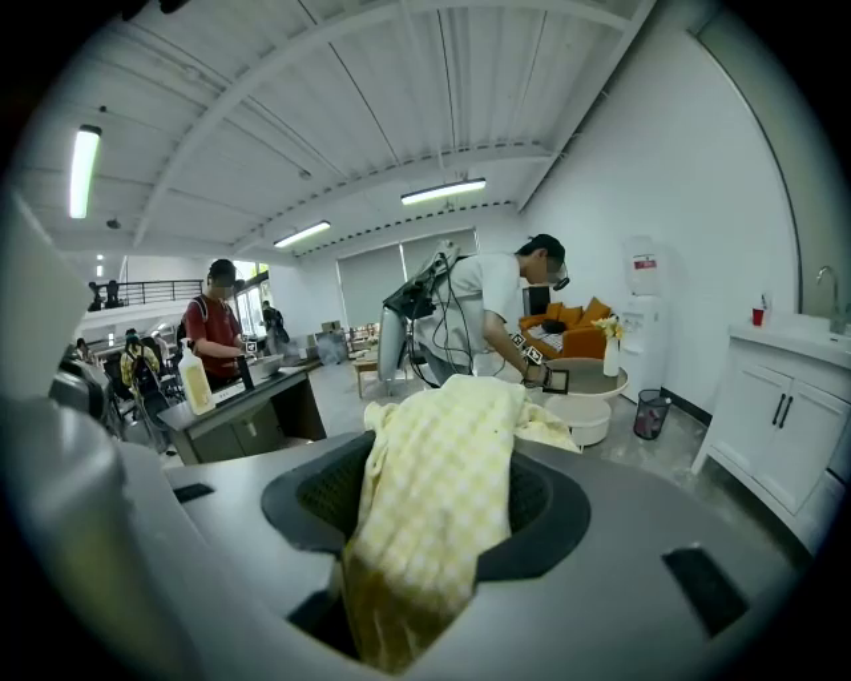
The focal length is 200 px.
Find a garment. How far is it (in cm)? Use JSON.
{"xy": [486, 282], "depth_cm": 75.1}
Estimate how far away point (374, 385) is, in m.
2.826
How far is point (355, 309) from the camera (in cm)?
481.7
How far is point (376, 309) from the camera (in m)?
4.740
